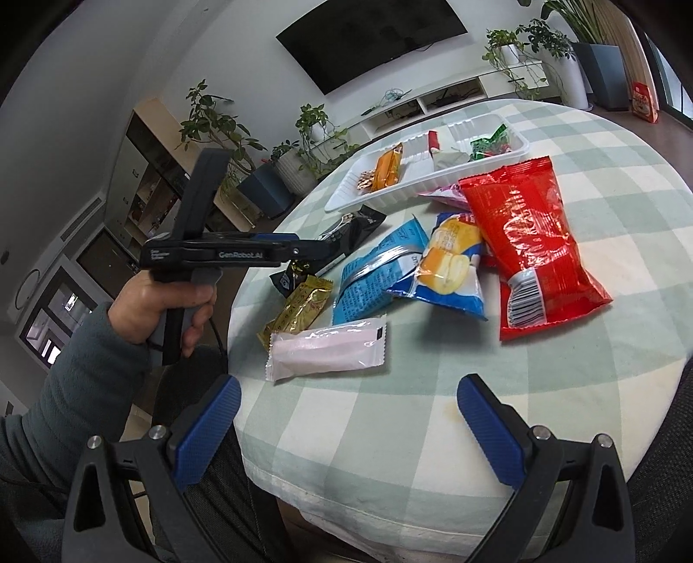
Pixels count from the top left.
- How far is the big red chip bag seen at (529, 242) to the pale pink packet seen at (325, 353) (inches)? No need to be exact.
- about 6 inches
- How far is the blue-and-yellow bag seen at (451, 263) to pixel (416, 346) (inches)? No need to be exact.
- about 2 inches
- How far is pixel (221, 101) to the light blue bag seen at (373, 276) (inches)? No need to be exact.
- about 115 inches
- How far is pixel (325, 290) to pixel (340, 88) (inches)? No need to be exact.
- about 90 inches
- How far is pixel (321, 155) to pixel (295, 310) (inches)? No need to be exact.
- about 85 inches
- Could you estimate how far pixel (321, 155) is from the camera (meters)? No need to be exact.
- about 2.00 meters
